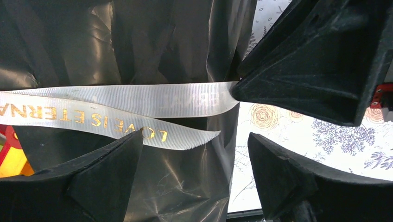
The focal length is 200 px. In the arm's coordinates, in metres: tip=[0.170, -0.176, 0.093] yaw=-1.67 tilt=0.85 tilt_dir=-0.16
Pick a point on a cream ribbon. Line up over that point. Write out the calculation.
Cream ribbon: at (116, 104)
Spot straight below the gripper: (194, 137)
Offset right in the picture ~ -0.057 m
Offset up in the picture ~ 0.025 m
Picture right, in the arm's axes = (cos(yaw), sin(yaw)) = (cos(-1.67), sin(-1.67)) = (-0.099, -0.995)
Picture up, in the arm's axes = (-sin(yaw), cos(yaw)) = (0.995, -0.099)
Move = offset right * picture right + offset up * picture up = -0.057 * (-0.099, -0.995) + 0.025 * (0.995, -0.099) = (0.031, 0.054) m
New position = tip + move = (0.170, -0.176) + (0.031, 0.054) = (0.201, -0.122) m
Length of the move = sqrt(0.031**2 + 0.054**2) = 0.062 m
Lined up to begin with (within 0.02 m)? 0.062 >= 0.02, so no
